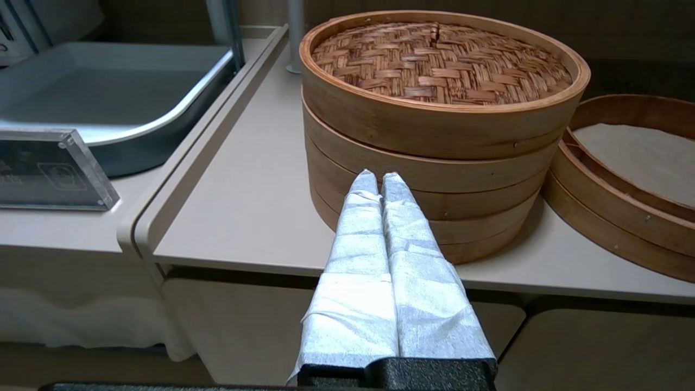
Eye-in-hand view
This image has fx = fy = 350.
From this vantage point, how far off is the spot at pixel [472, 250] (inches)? 12.8 in or so.
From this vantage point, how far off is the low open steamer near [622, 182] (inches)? 12.8 in or so.
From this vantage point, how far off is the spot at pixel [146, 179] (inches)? 17.2 in or so.
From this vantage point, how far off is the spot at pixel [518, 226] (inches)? 13.7 in or so.
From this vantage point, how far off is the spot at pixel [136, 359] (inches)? 28.4 in or so.
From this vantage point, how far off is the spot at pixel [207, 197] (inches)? 15.9 in or so.
